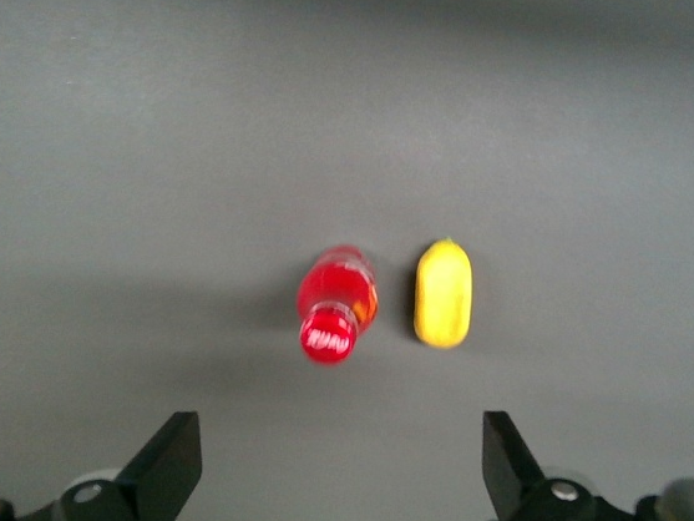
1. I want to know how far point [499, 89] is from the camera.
Approximately 38.7 centimetres
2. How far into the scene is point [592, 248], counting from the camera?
Approximately 40.2 centimetres
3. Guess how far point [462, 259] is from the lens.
Approximately 37.1 centimetres
